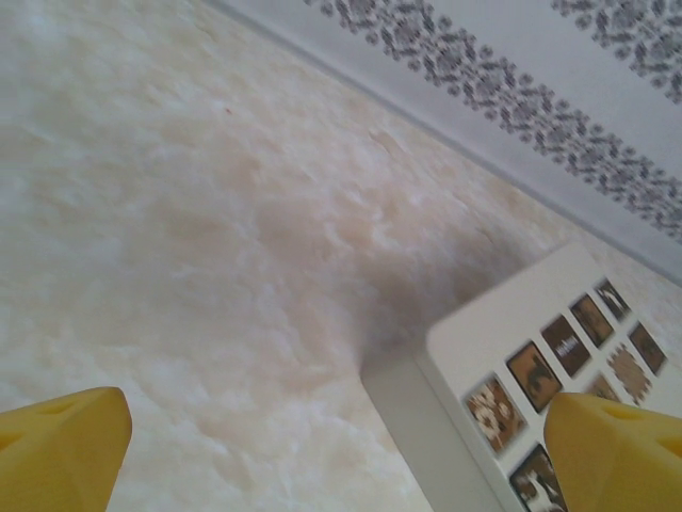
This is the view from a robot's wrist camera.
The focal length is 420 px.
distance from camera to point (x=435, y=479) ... 281 mm
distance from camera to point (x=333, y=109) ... 458 mm
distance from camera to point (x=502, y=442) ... 243 mm
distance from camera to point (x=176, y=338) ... 270 mm
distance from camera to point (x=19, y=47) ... 318 mm
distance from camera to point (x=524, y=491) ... 234 mm
